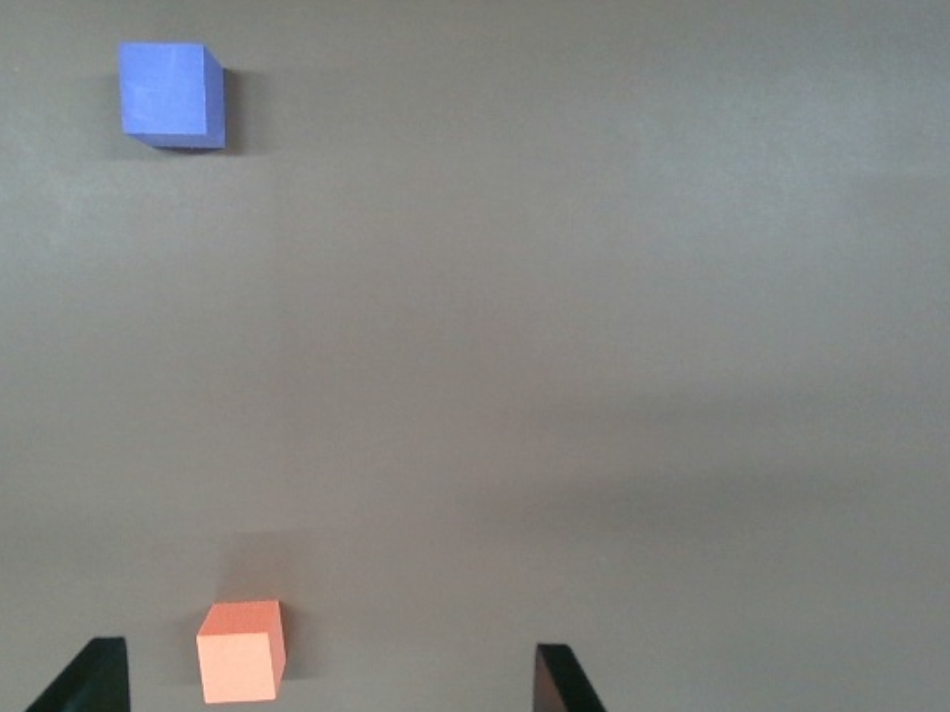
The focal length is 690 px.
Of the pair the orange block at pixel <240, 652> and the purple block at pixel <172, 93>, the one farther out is the orange block.
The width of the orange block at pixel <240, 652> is 3.0 in.
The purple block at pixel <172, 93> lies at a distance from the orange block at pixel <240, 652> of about 17.1 in.
